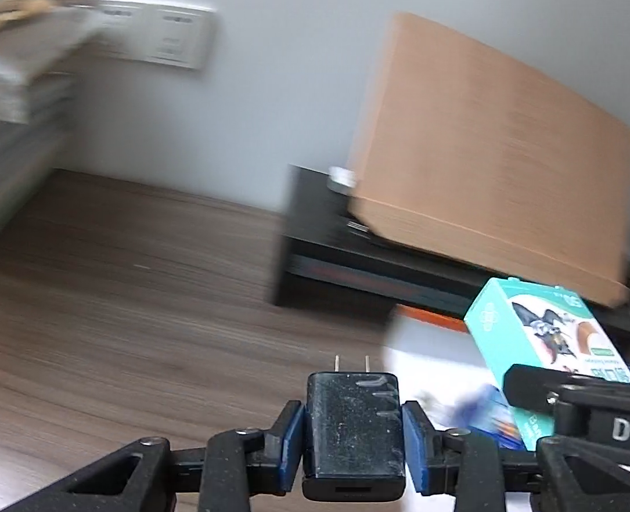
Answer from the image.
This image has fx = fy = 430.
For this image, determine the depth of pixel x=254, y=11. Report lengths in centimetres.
Looks like 47.9 cm.
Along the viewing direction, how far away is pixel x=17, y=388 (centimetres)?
The depth is 25.5 cm.
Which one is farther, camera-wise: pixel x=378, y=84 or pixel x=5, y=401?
Pixel x=378, y=84, it's more distant.
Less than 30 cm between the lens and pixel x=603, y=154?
no
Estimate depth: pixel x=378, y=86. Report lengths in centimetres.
43.9 cm.
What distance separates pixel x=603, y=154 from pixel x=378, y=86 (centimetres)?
Best guess: 32.9 cm.
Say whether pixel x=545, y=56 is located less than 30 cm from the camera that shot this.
no
